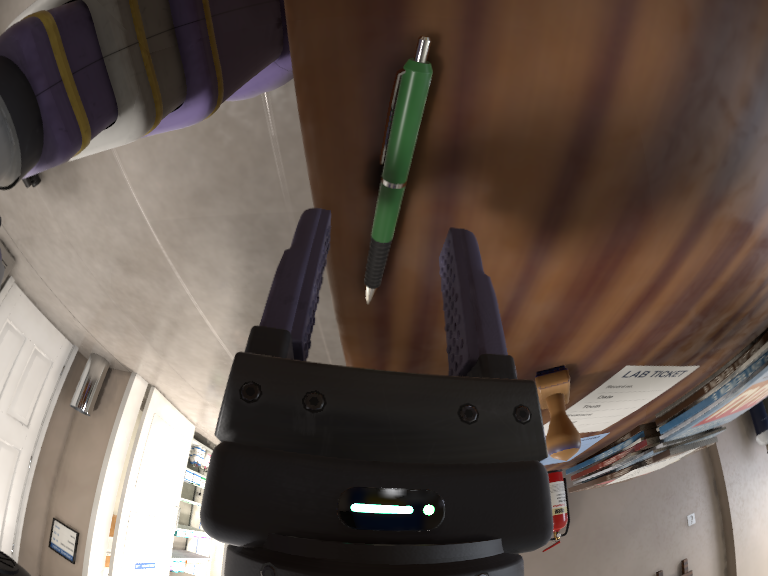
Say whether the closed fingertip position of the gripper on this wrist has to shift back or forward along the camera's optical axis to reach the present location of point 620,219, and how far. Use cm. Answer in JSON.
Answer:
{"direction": "forward", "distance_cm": 1.9}

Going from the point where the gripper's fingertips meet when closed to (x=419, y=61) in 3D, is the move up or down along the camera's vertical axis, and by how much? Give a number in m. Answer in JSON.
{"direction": "up", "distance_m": 0.054}

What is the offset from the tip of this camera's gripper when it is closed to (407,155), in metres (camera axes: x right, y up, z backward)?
(0.007, 0.029, 0.006)

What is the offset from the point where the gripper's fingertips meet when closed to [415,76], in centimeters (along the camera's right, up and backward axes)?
(0.9, 4.9, 3.0)

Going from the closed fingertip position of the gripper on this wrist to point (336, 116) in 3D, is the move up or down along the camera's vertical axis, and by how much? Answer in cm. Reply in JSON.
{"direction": "up", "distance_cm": 4.5}

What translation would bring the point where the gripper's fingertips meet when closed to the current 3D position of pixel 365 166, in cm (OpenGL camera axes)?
(-0.9, 3.0, -0.8)

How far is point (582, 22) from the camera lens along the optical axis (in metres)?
0.083

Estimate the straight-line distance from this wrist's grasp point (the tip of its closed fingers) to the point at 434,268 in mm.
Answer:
60

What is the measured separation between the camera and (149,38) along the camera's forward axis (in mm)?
218

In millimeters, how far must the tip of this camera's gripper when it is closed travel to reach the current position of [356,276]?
64

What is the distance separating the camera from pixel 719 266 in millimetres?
166

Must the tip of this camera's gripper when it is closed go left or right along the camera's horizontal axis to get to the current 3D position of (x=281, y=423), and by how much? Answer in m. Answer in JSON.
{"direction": "left", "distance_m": 0.021}

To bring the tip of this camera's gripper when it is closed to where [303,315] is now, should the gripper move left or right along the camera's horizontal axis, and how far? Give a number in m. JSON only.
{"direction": "left", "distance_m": 0.023}

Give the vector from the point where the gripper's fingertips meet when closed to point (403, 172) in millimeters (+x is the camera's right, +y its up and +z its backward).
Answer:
(6, 25, 0)

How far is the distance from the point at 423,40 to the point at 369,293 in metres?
0.128

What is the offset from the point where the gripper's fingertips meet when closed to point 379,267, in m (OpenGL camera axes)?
(-0.004, -0.010, -0.041)

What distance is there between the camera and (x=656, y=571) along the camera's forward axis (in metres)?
1.199

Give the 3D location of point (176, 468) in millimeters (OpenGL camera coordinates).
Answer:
(-2059, -1791, -2692)
